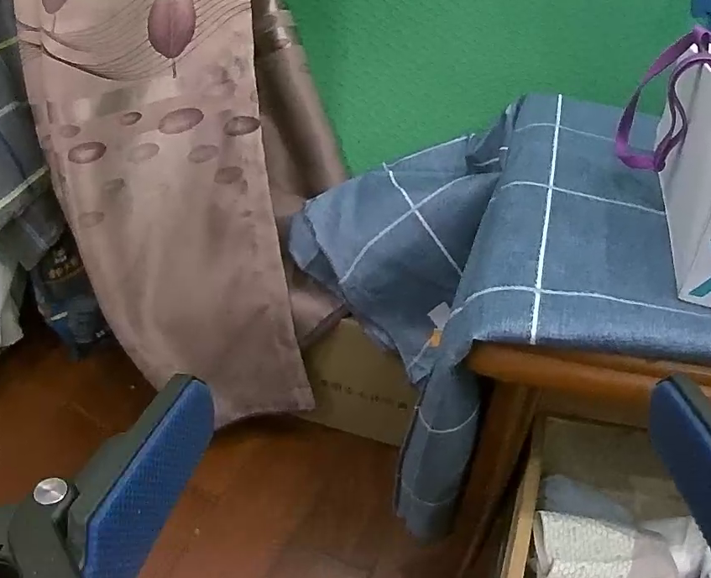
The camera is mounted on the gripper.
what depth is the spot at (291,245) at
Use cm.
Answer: The depth is 60.8 cm.
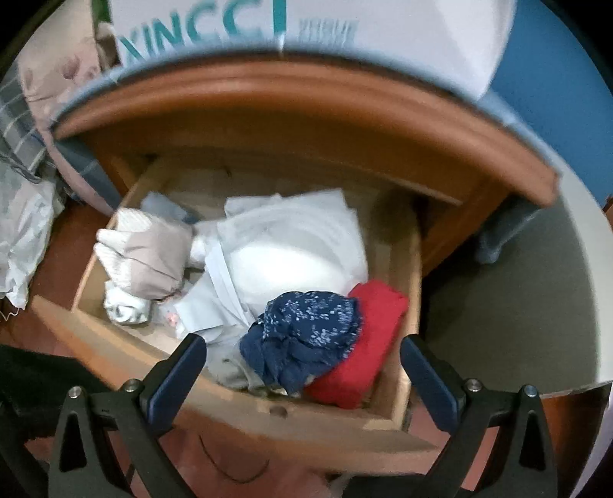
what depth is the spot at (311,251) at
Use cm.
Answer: The depth is 22.4 cm.
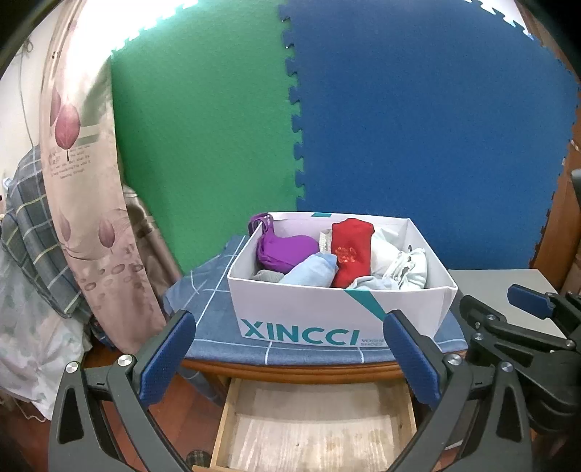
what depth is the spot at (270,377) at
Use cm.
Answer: The depth is 26.9 cm.
